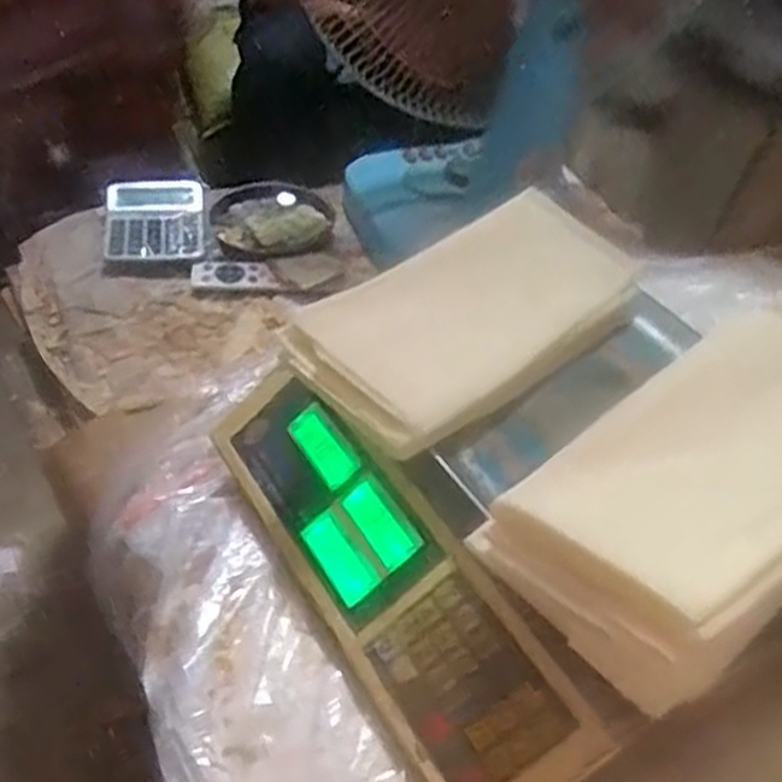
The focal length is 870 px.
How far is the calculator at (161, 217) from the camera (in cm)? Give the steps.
Edge pixels: (104, 221), (206, 221)
True span ≈ 10.8 cm
Apparent span = 206 − 104 = 102 px
Depth = focal length × true span / apparent span = 870 × 10.8 / 102 = 92.1 cm
